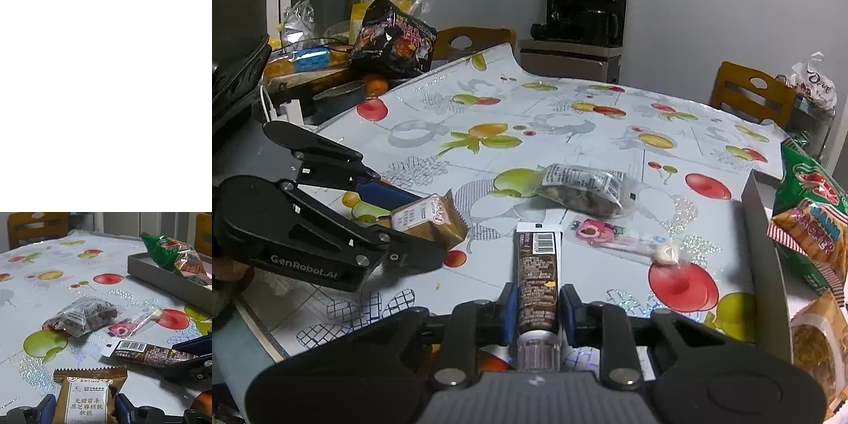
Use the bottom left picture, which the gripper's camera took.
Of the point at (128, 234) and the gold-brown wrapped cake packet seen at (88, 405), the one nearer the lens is the gold-brown wrapped cake packet seen at (88, 405).
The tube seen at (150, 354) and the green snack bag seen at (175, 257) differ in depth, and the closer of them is the tube.
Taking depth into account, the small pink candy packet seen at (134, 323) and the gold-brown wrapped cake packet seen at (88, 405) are 6.3 inches apart.
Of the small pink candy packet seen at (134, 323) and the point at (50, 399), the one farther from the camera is the small pink candy packet seen at (134, 323).
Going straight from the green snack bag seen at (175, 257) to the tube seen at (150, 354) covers 8.3 inches.
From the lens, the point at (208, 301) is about 11.6 inches away.
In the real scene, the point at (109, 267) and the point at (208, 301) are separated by 9.8 inches, point to point.
